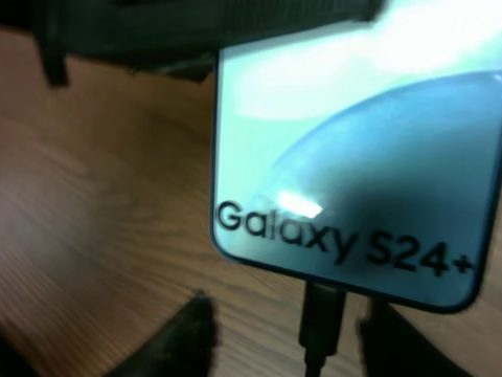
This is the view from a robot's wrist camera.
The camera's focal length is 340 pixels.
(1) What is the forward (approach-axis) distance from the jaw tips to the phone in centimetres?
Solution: 0.8 cm
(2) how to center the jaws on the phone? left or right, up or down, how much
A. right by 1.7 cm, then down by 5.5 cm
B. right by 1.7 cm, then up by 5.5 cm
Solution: B
